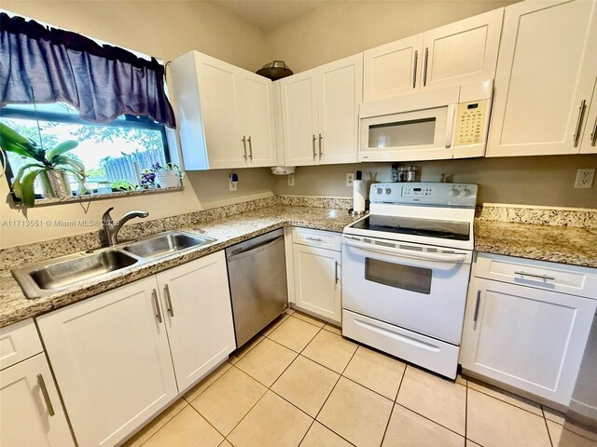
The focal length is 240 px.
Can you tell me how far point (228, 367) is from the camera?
66.7 inches

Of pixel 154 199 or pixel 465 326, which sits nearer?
pixel 465 326

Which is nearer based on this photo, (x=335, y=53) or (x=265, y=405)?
(x=265, y=405)

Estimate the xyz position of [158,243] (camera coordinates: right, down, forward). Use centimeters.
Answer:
(-99, 14, 172)

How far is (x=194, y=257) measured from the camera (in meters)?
1.36

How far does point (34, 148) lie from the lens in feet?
4.22

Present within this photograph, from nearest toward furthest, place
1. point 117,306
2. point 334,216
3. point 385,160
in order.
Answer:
point 117,306 → point 385,160 → point 334,216

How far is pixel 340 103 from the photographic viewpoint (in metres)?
1.87

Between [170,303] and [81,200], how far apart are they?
0.84 meters

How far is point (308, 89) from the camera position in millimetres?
1996

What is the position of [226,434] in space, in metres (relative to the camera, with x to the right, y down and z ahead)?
(-0.38, 1.11, 1.27)

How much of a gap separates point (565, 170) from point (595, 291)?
79 cm

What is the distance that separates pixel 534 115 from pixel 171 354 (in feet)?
7.72

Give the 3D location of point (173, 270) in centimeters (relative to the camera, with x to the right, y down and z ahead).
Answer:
(-66, 25, 128)

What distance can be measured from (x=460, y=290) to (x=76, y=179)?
231 cm

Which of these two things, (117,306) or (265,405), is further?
(265,405)

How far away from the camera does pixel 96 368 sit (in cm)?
104

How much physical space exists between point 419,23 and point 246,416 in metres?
2.82

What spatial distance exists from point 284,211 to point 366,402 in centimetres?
160

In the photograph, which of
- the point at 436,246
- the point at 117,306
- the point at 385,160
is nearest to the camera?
the point at 117,306

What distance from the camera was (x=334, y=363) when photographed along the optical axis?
169 centimetres

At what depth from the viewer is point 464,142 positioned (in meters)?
1.45

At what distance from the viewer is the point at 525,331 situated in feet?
4.16
